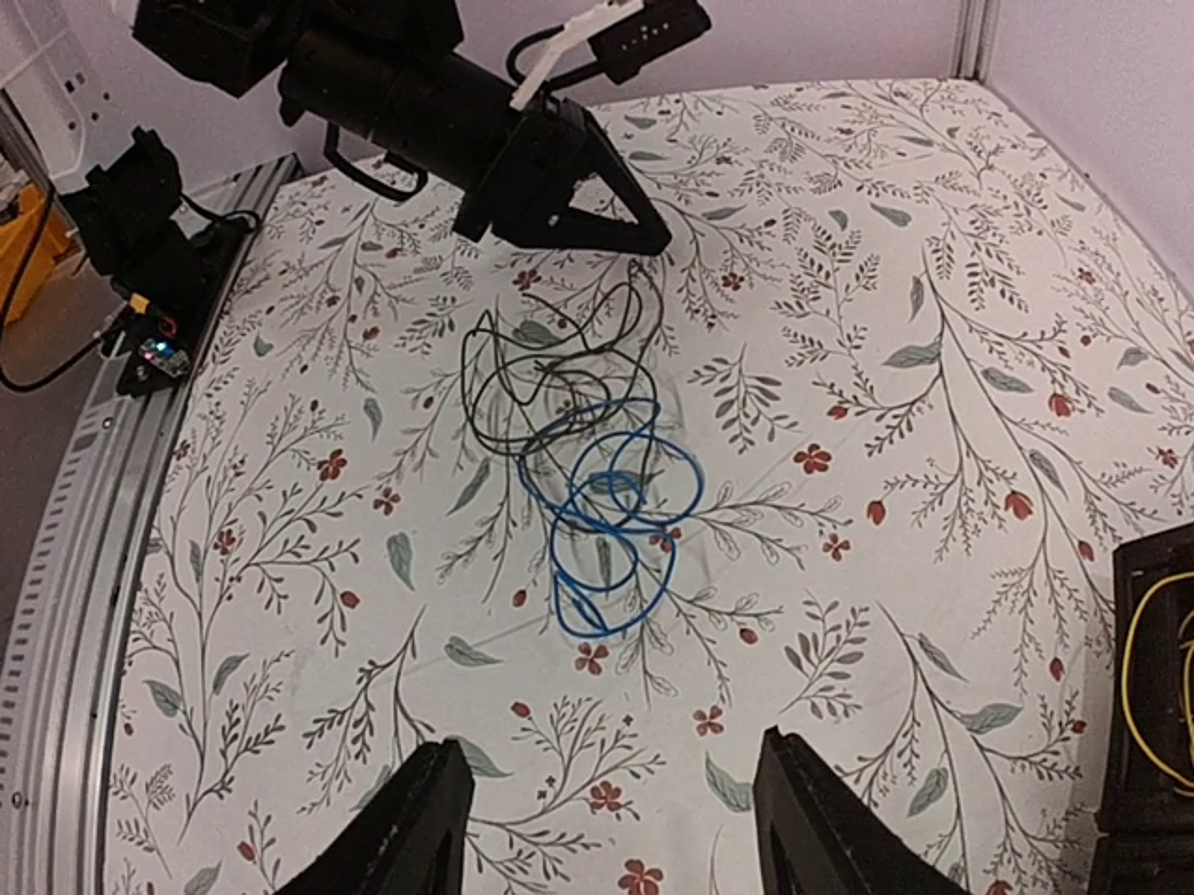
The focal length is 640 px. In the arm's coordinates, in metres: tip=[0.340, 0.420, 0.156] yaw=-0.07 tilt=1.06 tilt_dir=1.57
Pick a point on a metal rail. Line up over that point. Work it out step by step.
Metal rail: at (101, 560)
Spot straight below the gripper: (658, 805)
Offset right in the picture ≈ -0.339 m
Offset up in the picture ≈ 0.116 m
Picture right, in the arm's axes = (cos(yaw), sin(yaw)) = (cos(-0.07), sin(-0.07)) = (0.998, -0.070)
Picture up, in the arm's axes = (-sin(yaw), cos(yaw)) = (0.070, 0.998)
Move = offset right × picture right + offset up × picture up = -0.339 × (0.998, -0.070) + 0.116 × (0.070, 0.998) = (-0.330, 0.139) m
Goal = tip + move = (0.340, 0.420) + (-0.330, 0.139) = (0.010, 0.559) m
Length of the move = √((-0.330)² + 0.139²) = 0.358 m
Lined up before moving (within 0.02 m)? 0.358 ≥ 0.02, so no
